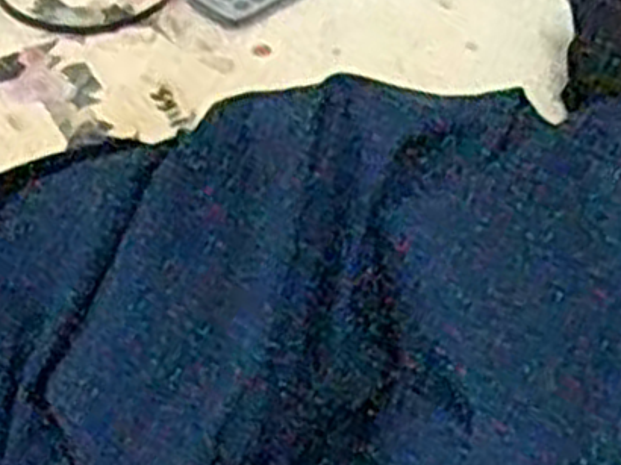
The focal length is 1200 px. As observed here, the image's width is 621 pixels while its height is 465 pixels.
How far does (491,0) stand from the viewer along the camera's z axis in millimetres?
609

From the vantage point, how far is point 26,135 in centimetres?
52.9

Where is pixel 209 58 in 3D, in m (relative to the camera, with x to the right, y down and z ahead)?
(-0.048, -0.083, 0.570)

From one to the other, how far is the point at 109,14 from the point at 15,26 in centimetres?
4.7

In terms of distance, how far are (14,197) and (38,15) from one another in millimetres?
155

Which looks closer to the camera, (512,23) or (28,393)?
(28,393)

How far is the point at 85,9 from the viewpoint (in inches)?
22.97

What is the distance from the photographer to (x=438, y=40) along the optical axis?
586 millimetres

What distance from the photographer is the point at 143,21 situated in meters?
0.582

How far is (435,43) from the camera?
1.917 feet

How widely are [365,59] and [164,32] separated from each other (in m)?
0.098

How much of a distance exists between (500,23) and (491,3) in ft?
0.054

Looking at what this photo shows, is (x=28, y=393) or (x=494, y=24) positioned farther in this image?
(x=494, y=24)

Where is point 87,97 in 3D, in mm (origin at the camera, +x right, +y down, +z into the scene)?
(-102, -62, 544)

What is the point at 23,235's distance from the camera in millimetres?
433

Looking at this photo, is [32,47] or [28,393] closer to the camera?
[28,393]

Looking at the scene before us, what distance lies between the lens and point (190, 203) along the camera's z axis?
41.6 centimetres

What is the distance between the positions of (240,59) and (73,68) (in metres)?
0.079

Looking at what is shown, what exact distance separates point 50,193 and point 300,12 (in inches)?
7.66

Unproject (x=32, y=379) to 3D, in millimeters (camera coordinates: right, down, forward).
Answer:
(-94, 50, 402)

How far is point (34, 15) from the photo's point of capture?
57.8cm
